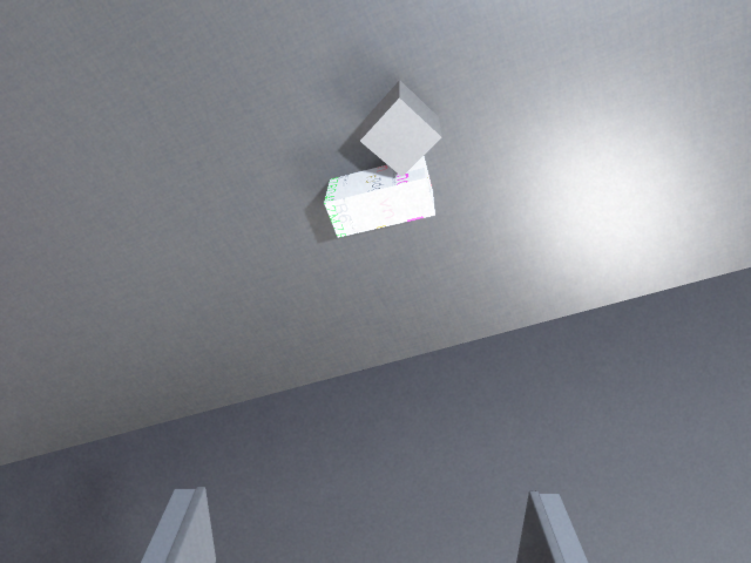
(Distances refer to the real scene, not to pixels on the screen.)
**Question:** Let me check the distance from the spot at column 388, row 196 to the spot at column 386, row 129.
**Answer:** about 0.054 metres

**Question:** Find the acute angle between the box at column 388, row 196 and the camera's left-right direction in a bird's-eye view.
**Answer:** about 16°

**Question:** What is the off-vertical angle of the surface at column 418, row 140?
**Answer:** about 90°

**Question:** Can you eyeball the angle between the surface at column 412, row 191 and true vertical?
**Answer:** about 90°

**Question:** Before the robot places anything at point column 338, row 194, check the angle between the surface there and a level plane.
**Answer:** about 89°

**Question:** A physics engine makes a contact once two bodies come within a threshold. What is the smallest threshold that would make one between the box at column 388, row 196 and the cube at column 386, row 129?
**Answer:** about 0.006 metres

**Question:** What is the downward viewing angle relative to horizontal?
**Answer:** about 53°

